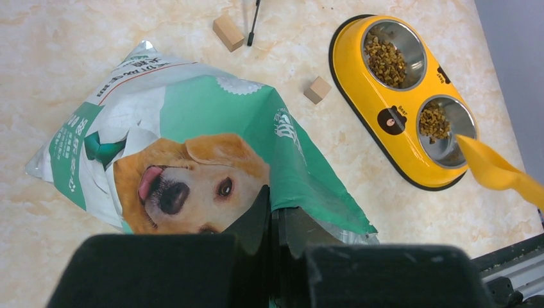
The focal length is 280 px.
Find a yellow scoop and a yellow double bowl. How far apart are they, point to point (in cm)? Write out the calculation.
Yellow scoop: pixel (497, 176), depth: about 38.5 cm
Yellow double bowl: pixel (427, 162), depth: about 48.7 cm
Difference across the image: about 4.7 cm
Depth difference = 48.7 - 38.5 = 10.2 cm
Total distance = sqrt(difference across the image^2 + depth difference^2) = sqrt(4.7^2 + 10.2^2) = 11.2 cm
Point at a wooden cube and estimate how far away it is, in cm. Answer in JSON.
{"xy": [225, 29], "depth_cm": 44.3}
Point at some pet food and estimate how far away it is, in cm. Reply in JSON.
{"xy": [184, 135], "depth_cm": 19.8}
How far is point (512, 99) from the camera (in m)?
0.626
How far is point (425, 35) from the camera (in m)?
0.589
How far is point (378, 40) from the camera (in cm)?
53.8
